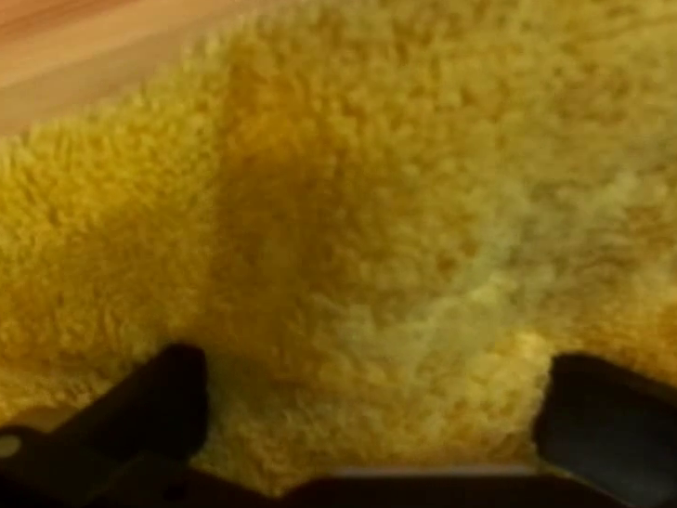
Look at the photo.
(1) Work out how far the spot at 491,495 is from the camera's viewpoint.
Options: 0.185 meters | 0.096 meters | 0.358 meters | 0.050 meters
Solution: 0.096 meters
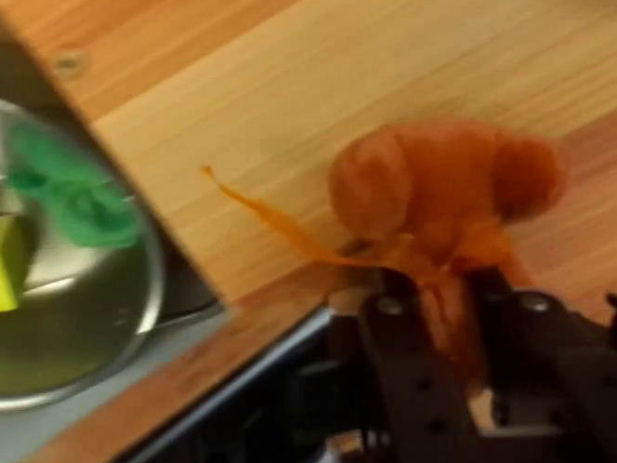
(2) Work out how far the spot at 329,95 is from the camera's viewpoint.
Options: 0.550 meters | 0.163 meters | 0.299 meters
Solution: 0.163 meters
